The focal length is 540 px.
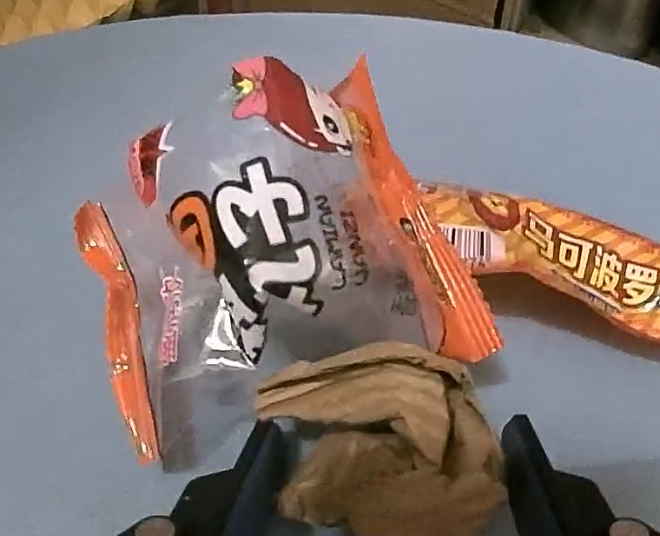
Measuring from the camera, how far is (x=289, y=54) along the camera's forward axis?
0.243m

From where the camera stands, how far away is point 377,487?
0.310ft

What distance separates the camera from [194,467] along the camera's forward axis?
120 millimetres

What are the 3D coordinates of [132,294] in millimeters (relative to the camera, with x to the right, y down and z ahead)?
(-47, 6, 121)

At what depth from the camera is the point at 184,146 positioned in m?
0.102

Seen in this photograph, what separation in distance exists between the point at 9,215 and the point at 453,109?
18.4 centimetres

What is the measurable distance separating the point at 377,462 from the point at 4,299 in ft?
0.431

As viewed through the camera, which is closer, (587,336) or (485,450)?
(485,450)

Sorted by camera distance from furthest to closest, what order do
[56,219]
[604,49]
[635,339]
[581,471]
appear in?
[604,49] → [56,219] → [635,339] → [581,471]

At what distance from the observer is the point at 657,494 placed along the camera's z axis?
0.367 ft

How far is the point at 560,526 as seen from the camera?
7.2 centimetres

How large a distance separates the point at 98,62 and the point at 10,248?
127 millimetres

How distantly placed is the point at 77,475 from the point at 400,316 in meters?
0.089

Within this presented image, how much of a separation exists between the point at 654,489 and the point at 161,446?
4.94 inches

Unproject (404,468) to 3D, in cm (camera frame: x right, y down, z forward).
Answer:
(1.4, 3.8, 9.7)

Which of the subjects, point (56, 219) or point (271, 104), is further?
point (56, 219)

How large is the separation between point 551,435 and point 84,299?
140 millimetres

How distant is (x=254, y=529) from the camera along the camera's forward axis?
0.087 m

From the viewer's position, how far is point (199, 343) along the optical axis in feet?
0.362

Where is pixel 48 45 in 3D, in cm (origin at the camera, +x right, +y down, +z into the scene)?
(-17.1, -13.3, 26.9)

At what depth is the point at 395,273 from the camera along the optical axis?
11.0cm

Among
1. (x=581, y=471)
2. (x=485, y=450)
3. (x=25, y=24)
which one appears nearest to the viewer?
(x=485, y=450)

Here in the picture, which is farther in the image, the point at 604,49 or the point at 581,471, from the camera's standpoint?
the point at 604,49
